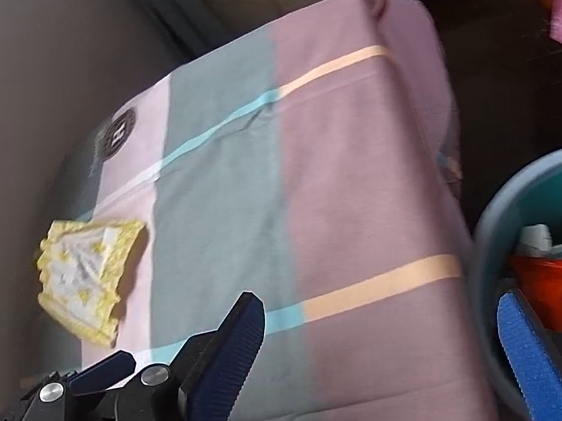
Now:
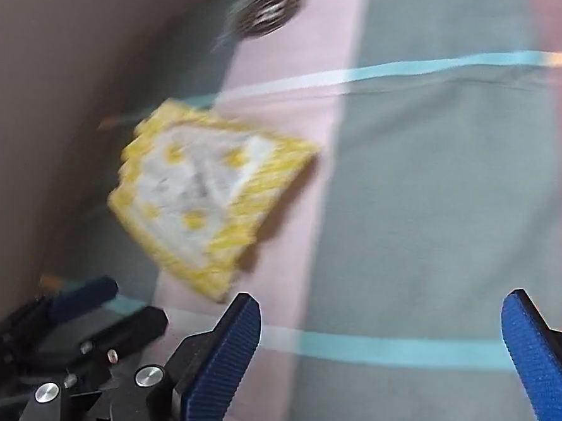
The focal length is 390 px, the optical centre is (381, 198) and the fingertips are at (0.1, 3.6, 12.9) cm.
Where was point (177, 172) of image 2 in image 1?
[68, 267]
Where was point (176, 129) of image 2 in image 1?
[62, 238]
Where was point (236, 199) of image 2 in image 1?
[102, 273]
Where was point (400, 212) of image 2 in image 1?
[191, 248]
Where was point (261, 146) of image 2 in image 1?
[111, 234]
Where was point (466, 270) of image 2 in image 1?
[230, 273]
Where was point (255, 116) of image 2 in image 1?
[110, 215]
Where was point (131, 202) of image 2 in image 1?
[51, 298]
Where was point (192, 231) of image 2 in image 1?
[85, 303]
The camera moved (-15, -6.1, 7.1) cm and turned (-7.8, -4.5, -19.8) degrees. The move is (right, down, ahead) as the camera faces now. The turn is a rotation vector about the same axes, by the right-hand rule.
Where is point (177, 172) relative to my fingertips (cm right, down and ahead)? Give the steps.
In image 1: (68, 267)
Lens distortion: too large to triangulate
Depth ≈ 25.2 cm
Right of the camera ≈ -14.7 cm
Down from the camera ≈ -1.9 cm
From the fingertips = (right, down, depth) − fingertips = (-14.7, -1.9, 25.2) − (0.1, 3.6, 12.9) = (-14.8, -5.5, 12.3) cm
Between the fingers? no
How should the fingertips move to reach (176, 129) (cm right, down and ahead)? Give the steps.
In image 1: (62, 238)
Lens distortion: too large to triangulate
Depth ≈ 25.8 cm
Right of the camera ≈ -15.3 cm
Down from the camera ≈ -5.2 cm
From the fingertips = (right, down, depth) − fingertips = (-15.3, -5.2, 25.8) − (0.1, 3.6, 12.9) = (-15.4, -8.8, 12.9) cm
Between the fingers? no
